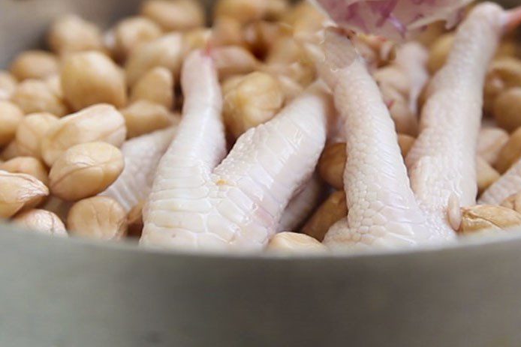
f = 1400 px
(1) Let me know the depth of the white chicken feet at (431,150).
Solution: roughly 27.6 centimetres
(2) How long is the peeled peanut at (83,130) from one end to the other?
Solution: roughly 1.8 centimetres
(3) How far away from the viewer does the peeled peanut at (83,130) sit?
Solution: roughly 28.2 centimetres
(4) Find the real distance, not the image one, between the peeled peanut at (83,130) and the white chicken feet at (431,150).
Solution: roughly 7.0 centimetres
